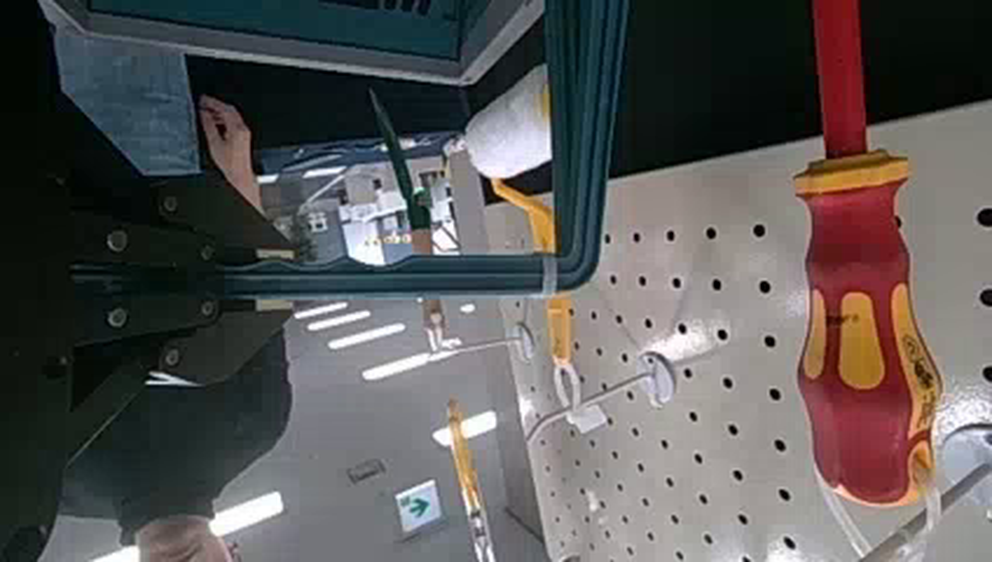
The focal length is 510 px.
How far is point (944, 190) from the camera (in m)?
0.181
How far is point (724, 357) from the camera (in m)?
0.279
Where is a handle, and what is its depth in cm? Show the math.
Location: (869, 378)
Endpoints: (835, 159), (890, 504)
Span in the image = √((890 - 835)² + (504 - 159)²) = 349 px
True span ≈ 9.3 cm
Distance from the camera = focal length × true span / span in the image = 510 × 9.3 / 349 = 13.6 cm
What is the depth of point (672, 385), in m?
0.315
